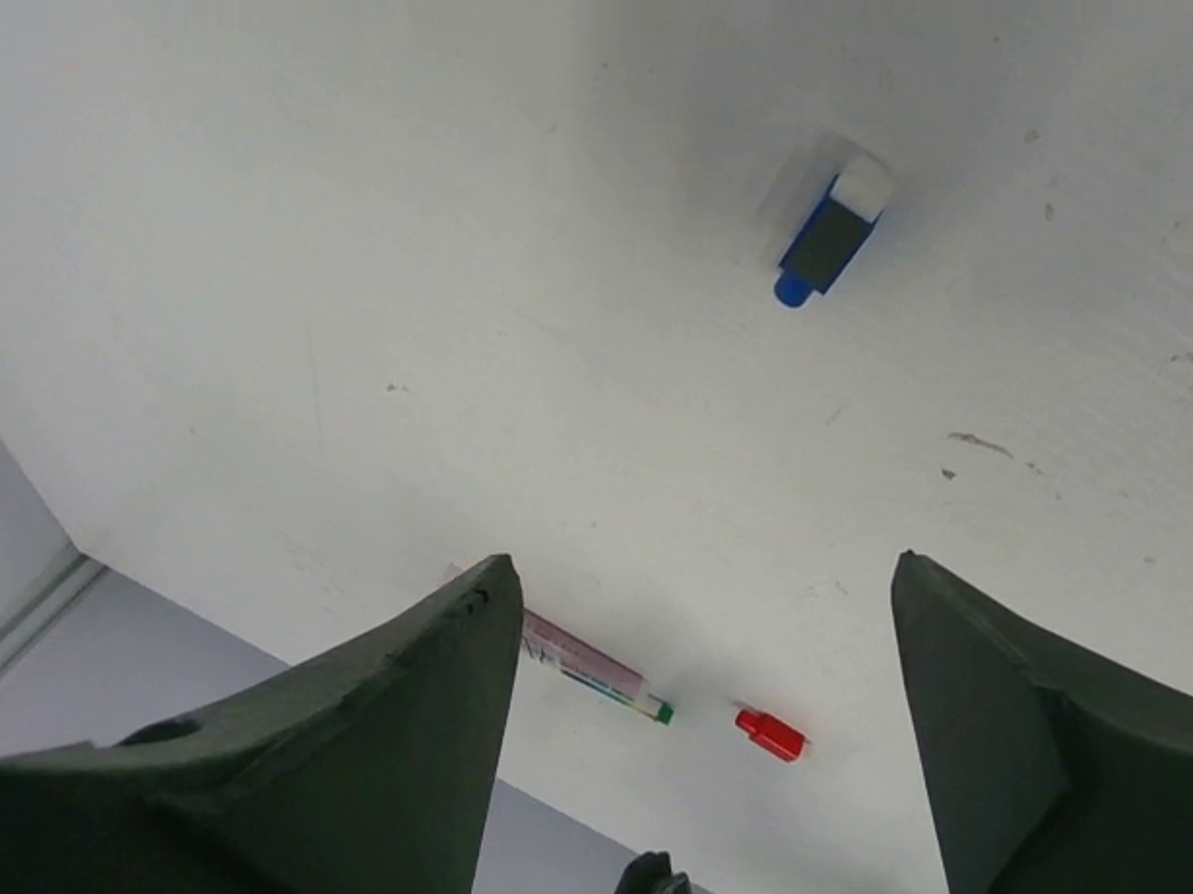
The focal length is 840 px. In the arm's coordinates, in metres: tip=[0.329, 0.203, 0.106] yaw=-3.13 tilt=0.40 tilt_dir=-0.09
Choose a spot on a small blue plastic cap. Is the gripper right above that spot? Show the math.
Small blue plastic cap: at (794, 289)
Where the gripper would land: (860, 281)
Error right in the image ≈ -0.014 m
Error up in the image ≈ 0.001 m
Image right, in the arm's axes = (cos(yaw), sin(yaw)) = (cos(-3.13), sin(-3.13)) = (-1.000, -0.012)
Image up, in the arm's axes = (-sin(yaw), cos(yaw)) = (0.012, -1.000)
Move = error right × image right + error up × image up = -0.014 × (-1.000, -0.012) + 0.001 × (0.012, -1.000) = (0.014, -0.001) m
New position = tip + move = (0.329, 0.203) + (0.014, -0.001) = (0.343, 0.202) m
Distance to move = √(0.014² + (-0.001)²) = 0.014 m
Lined up (within 0.02 m)? 0.014 < 0.02, so yes
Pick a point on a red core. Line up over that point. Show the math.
Red core: at (771, 732)
Where the gripper would land: (860, 281)
Error right in the image ≈ -0.012 m
Error up in the image ≈ -0.260 m
Image right, in the arm's axes = (cos(yaw), sin(yaw)) = (cos(-3.13), sin(-3.13)) = (-1.000, -0.012)
Image up, in the arm's axes = (-sin(yaw), cos(yaw)) = (0.012, -1.000)
Move = error right × image right + error up × image up = -0.012 × (-1.000, -0.012) + (-0.260) × (0.012, -1.000) = (0.009, 0.260) m
New position = tip + move = (0.329, 0.203) + (0.009, 0.260) = (0.338, 0.463) m
Distance to move = √(0.009² + 0.260²) = 0.260 m
Lined up before moving (within 0.02 m)? 0.260 ≥ 0.02, so no
